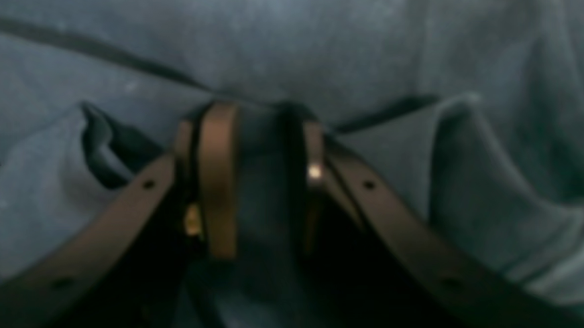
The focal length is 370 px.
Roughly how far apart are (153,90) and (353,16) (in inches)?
2.58

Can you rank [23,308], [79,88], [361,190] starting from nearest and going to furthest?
[23,308] < [361,190] < [79,88]

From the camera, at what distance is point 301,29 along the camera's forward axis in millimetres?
107

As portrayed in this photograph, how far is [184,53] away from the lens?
112 millimetres

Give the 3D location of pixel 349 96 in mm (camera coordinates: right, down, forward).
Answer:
(17, -20, 111)

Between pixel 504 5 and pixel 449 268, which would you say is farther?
pixel 504 5

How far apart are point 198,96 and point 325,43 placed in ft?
0.139

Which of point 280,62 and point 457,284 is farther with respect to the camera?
point 280,62

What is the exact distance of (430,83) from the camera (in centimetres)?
11.0

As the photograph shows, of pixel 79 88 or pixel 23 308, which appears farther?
pixel 79 88

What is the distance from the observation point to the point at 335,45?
107 millimetres

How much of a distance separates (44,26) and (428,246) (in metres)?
0.133

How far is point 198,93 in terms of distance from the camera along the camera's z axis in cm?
11.4

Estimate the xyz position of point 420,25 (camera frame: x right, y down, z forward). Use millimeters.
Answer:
(37, -40, 107)

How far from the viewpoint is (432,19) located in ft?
0.352

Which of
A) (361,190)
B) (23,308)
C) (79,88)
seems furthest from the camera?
(79,88)

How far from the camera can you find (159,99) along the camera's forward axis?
0.378 ft

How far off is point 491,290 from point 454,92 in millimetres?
69

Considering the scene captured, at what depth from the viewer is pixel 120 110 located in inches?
4.59

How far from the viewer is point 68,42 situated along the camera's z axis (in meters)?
0.117

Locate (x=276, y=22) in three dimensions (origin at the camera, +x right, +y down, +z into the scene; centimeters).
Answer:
(-0.5, -4.2, 10.7)

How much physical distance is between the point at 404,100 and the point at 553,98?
0.040m

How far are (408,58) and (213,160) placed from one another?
0.210ft
